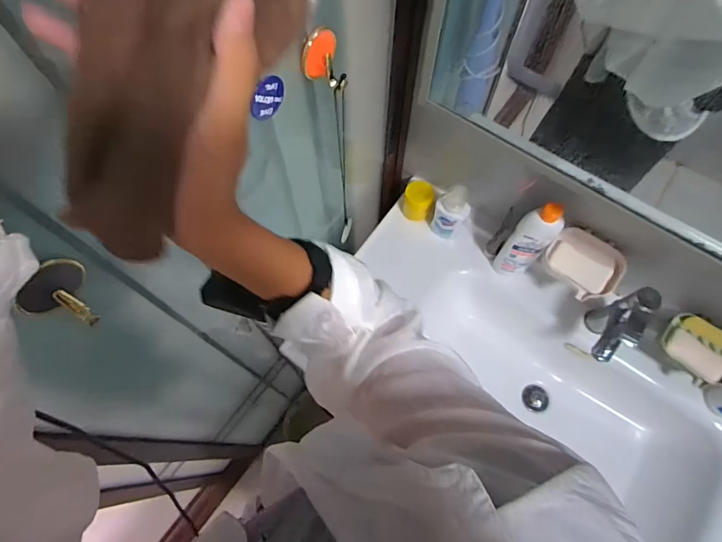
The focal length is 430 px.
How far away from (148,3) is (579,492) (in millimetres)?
307

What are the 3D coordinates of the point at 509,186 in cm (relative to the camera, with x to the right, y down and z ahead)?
(30.1, -17.1, 86.7)

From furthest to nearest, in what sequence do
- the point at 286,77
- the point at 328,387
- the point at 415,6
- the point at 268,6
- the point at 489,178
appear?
the point at 489,178
the point at 415,6
the point at 286,77
the point at 328,387
the point at 268,6

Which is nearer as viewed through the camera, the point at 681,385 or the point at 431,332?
the point at 681,385

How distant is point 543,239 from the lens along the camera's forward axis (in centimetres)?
76.2

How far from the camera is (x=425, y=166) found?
3.253 ft

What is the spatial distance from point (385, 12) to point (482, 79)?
0.419 meters

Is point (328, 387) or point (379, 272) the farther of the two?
point (379, 272)

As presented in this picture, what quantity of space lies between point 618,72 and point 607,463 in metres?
0.818

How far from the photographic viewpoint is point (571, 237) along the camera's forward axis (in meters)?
0.785

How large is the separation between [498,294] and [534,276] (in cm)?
8.9

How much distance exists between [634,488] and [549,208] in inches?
27.31

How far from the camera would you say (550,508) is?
206 millimetres

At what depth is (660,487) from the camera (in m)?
0.920

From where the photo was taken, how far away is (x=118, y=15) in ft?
0.631

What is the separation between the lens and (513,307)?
944mm

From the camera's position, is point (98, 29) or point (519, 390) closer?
point (98, 29)

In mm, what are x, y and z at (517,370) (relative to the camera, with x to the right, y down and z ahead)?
(358, 227, 980)

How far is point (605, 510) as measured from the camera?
0.689 ft

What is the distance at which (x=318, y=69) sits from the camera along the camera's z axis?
49.9cm

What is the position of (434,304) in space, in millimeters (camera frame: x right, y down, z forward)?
(170, 78, 991)

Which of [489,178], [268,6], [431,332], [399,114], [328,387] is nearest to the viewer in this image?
[268,6]

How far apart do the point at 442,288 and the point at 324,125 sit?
20.10 inches
